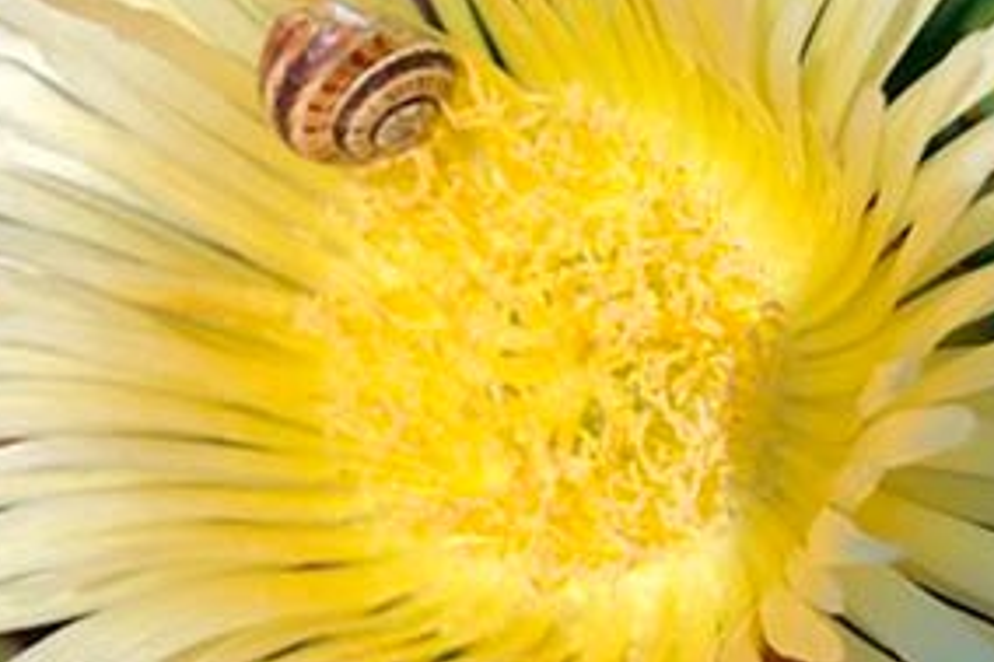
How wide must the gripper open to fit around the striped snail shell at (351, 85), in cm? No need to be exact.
roughly 1 cm

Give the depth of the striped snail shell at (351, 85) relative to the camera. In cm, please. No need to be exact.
Somewhere near 25 cm.

